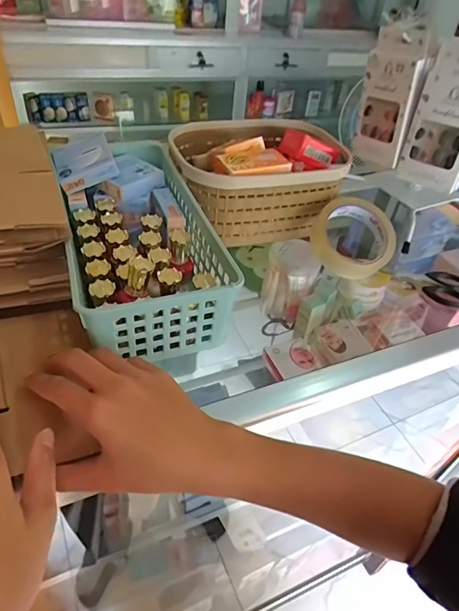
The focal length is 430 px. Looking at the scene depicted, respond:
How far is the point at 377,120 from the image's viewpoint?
1.710ft

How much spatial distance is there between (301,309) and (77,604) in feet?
3.21

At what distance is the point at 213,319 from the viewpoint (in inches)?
14.81

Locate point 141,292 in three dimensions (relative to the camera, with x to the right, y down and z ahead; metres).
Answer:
(-0.078, -0.011, 0.376)

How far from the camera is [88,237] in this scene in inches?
16.62

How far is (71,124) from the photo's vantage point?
167.2 centimetres

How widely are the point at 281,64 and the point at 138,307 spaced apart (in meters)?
1.77

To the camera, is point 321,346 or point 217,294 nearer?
point 217,294

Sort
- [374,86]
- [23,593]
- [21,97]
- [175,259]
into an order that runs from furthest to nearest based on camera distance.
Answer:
[21,97] → [374,86] → [175,259] → [23,593]

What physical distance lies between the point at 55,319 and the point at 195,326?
0.415 ft

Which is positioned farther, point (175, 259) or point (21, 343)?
point (175, 259)

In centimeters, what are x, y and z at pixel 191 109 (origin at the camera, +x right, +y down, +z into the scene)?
(-16.2, -84.2, 182.4)

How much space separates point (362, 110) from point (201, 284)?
0.33 metres

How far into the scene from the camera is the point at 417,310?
0.70 meters

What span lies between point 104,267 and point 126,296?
0.04 m

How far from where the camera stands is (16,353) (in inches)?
13.64

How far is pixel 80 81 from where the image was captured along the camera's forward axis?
1.62 m

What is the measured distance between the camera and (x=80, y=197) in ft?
1.54

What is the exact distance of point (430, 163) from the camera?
49.6 centimetres

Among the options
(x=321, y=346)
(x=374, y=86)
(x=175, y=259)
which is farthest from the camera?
(x=321, y=346)

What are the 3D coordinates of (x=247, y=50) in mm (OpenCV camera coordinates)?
(74, -1026, 1709)

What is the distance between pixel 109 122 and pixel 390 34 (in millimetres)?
1449

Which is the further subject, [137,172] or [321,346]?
[321,346]
